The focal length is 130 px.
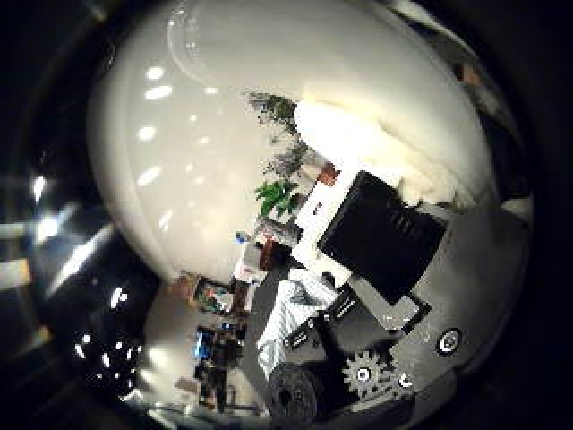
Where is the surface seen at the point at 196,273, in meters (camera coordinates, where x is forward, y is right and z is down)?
(2.089, -1.616, 1.113)

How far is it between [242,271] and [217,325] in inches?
239.79

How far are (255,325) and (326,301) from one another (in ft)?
2.05

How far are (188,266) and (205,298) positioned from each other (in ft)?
3.35

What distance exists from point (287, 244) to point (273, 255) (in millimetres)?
89

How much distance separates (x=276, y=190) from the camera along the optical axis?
47.3 centimetres

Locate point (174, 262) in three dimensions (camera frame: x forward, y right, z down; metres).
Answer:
(2.118, -2.163, 0.985)

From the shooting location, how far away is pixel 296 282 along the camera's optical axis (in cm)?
37.5

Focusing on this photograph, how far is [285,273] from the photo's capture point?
0.55m

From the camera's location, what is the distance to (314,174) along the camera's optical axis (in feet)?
1.76

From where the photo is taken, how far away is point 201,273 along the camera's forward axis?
1.99 metres

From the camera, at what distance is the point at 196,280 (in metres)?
2.00

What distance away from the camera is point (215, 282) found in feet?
6.97

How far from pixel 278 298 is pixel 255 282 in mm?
363

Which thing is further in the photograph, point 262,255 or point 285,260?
point 262,255

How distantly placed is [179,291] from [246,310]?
5.022 ft

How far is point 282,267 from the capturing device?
60.4 centimetres

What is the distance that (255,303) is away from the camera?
0.75m

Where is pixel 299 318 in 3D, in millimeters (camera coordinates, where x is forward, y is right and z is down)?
(225, 31, 208)
